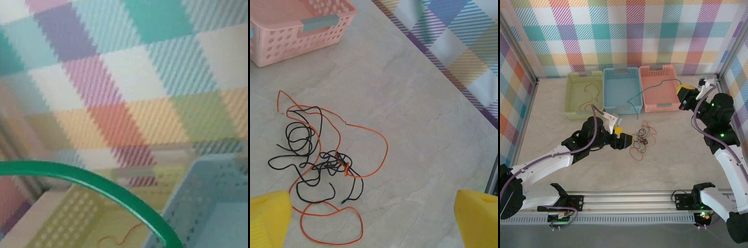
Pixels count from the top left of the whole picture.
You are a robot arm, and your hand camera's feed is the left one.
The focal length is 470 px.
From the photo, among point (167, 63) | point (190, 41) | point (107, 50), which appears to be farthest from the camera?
point (107, 50)

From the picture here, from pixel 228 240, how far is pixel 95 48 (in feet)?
1.11

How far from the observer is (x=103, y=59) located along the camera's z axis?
72.5cm

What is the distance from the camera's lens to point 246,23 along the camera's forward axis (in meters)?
0.56

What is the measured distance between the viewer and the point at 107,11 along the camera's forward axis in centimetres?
66.2

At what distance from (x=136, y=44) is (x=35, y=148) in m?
0.41

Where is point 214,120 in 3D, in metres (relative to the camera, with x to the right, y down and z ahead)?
(0.133, -0.005, 0.678)

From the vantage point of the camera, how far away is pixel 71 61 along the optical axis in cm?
76.7

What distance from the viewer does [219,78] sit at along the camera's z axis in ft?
2.06

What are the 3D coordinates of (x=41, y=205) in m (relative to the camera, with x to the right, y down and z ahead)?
(-0.160, 0.160, 0.964)

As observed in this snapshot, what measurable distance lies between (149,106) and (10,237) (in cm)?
38.9

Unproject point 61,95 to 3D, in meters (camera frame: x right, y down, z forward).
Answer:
(-0.104, -0.049, 0.834)

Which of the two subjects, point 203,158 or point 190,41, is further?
point 203,158

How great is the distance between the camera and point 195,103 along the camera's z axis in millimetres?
677

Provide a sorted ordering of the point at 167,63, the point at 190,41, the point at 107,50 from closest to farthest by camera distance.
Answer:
the point at 190,41 < the point at 167,63 < the point at 107,50

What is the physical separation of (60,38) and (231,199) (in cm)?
35.7

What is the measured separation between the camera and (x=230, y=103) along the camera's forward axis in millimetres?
642

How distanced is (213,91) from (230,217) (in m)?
0.18

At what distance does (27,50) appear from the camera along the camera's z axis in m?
0.81

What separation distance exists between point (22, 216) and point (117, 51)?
0.50m

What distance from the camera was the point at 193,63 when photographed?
0.64 m
